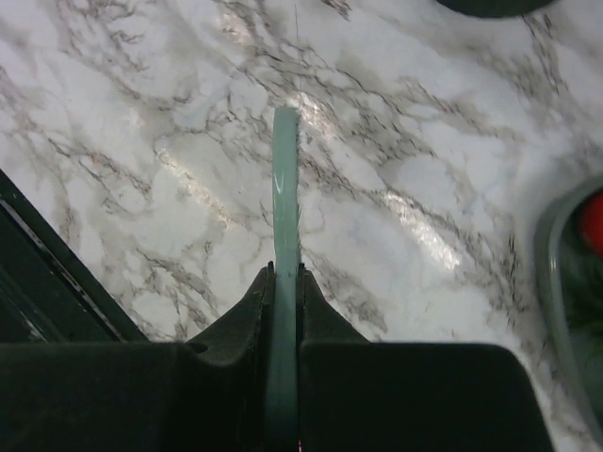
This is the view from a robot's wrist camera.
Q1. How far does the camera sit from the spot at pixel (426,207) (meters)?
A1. approximately 0.358 meters

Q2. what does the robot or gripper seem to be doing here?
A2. holding or moving a long, thin greenish object

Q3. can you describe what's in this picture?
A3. a black gripper holds a long, thin grey-green object over a white and grey marble-patterned surface, with part of a container with something red in it at the right edge.

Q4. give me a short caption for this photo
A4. gripper holding a thin green strip over marble

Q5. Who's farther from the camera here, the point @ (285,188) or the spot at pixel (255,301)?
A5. the point @ (285,188)

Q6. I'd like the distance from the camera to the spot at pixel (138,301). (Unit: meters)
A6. approximately 0.403 meters

